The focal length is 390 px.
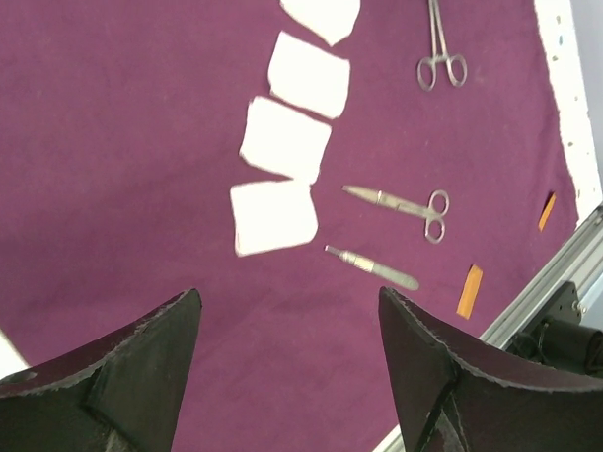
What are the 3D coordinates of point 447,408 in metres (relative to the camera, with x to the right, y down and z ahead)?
(0.031, 0.038, 0.079)

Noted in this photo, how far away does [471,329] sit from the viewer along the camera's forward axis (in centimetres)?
42.4

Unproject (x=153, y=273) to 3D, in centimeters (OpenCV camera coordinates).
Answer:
(-9.4, 3.1, 24.7)

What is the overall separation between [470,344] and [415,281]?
296 millimetres

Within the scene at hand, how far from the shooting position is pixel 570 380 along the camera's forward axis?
2.37 inches

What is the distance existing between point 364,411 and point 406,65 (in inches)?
12.59

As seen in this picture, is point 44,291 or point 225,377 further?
point 225,377

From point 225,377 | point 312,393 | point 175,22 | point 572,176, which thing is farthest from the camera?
point 572,176

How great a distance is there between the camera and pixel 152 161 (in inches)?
9.60

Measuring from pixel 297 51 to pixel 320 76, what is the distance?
0.026 m

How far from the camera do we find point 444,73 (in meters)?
0.382

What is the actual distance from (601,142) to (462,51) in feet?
1.165

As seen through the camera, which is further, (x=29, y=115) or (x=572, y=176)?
(x=572, y=176)

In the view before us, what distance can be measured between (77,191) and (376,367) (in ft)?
0.918

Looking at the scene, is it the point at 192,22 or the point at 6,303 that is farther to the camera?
the point at 192,22

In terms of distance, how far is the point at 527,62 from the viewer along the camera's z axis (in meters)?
0.459

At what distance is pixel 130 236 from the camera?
0.786 feet

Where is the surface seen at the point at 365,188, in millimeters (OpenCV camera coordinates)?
(56, -33, 335)

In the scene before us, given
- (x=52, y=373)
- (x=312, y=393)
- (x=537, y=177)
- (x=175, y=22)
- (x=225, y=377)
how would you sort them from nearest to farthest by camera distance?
(x=52, y=373)
(x=175, y=22)
(x=225, y=377)
(x=312, y=393)
(x=537, y=177)

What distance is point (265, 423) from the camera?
29.3 centimetres

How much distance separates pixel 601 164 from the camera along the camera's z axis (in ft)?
1.951

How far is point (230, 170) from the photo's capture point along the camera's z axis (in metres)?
0.271

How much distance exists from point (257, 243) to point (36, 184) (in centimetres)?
13.8
